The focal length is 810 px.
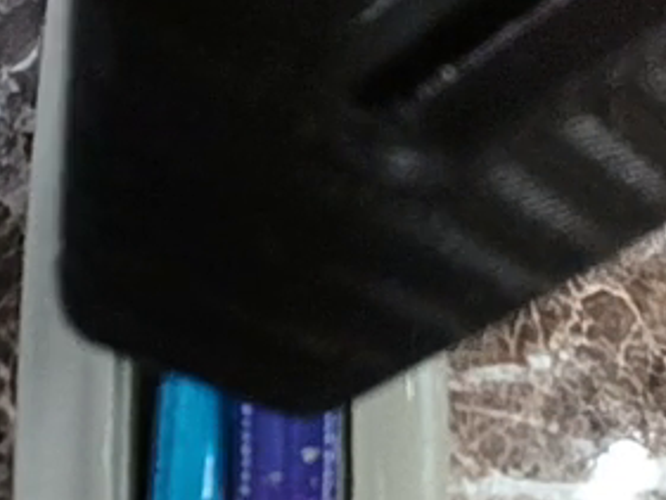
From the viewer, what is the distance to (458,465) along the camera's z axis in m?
0.110

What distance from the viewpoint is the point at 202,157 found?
0.100 feet

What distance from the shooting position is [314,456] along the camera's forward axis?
0.080 meters

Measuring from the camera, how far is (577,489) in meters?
0.112

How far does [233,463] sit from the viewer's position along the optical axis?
0.267 ft

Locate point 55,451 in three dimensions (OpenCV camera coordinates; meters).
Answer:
(-0.029, 0.021, 0.080)

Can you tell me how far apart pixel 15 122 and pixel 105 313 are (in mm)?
94

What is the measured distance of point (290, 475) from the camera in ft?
0.259

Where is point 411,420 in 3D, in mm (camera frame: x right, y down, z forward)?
(9, 18, 86)

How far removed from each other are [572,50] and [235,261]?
1.7 cm

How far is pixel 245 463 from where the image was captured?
0.260ft

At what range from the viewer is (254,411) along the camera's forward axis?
0.080m

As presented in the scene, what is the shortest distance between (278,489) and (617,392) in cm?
6.3

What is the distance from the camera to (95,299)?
36mm

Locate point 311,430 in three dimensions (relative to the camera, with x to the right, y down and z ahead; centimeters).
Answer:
(-0.2, 1.8, 8.0)

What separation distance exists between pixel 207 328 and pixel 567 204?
18 mm
